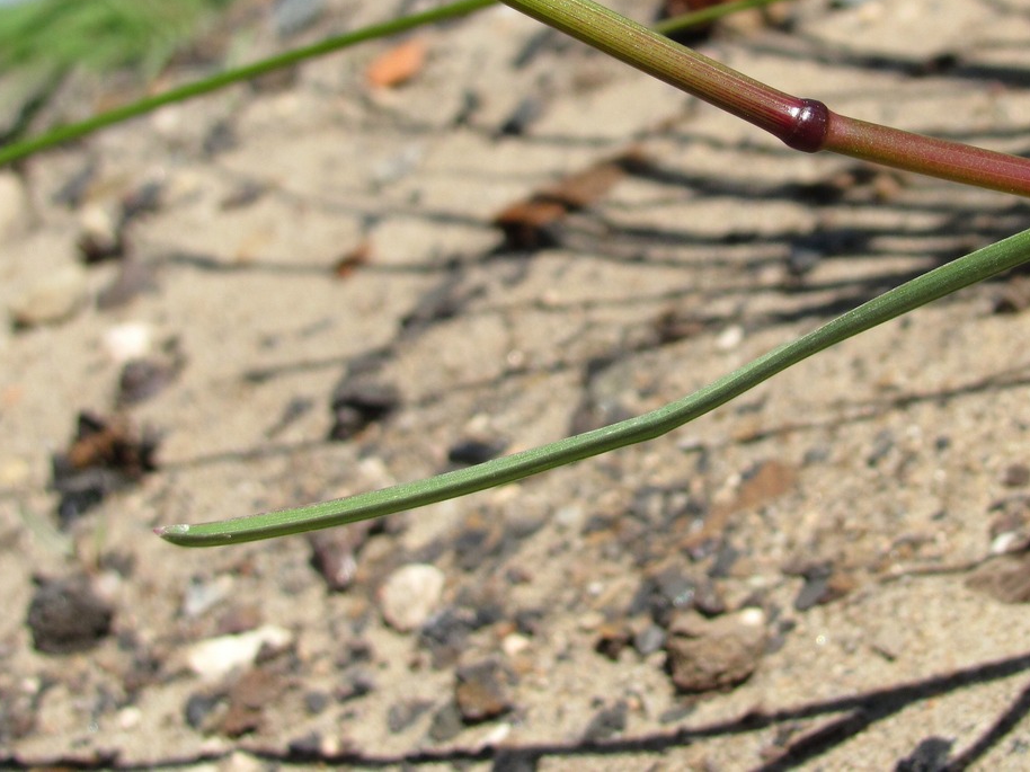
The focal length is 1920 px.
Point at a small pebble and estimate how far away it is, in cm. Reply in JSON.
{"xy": [716, 649], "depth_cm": 21.9}
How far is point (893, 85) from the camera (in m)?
0.31
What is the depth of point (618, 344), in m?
0.28
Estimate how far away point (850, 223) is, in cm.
28.4
